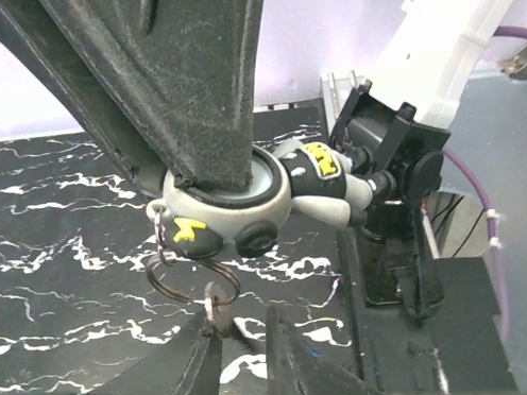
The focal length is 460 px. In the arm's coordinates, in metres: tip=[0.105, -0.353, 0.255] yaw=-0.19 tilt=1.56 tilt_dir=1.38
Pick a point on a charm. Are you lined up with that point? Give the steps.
Charm: pixel (232, 208)
Spot straight below the gripper: (241, 313)
Offset right in the picture ≈ 0.006 m
Offset up in the picture ≈ -0.016 m, ignoring height (the point only appears above the landing spot because of the viewpoint)
Picture right, in the arm's axes = (cos(yaw), sin(yaw)) = (cos(-0.19), sin(-0.19)) = (0.982, -0.189)
Picture up, in the arm's axes = (-sin(yaw), cos(yaw)) = (0.189, 0.982)
Move = offset right * picture right + offset up * picture up = 0.006 * (0.982, -0.189) + (-0.016) * (0.189, 0.982) = (0.003, -0.017) m
Target = tip + move = (0.105, -0.353) + (0.003, -0.017) = (0.108, -0.370) m
Length of the move = sqrt(0.003^2 + (-0.017)^2) = 0.017 m
Lined up (within 0.02 m)? 0.017 < 0.02, so yes
